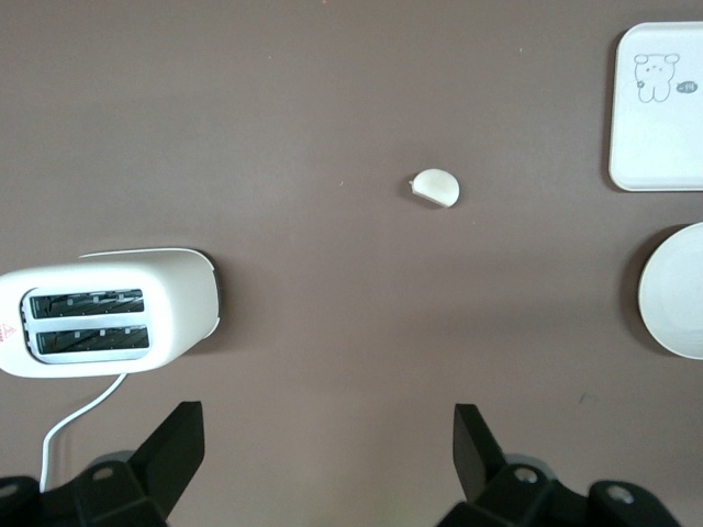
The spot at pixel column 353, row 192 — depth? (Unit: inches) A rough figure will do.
24
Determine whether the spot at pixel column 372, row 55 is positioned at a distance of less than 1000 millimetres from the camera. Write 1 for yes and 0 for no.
1
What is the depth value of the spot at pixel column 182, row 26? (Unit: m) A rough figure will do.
0.59
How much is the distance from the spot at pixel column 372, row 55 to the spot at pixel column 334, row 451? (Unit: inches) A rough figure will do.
23
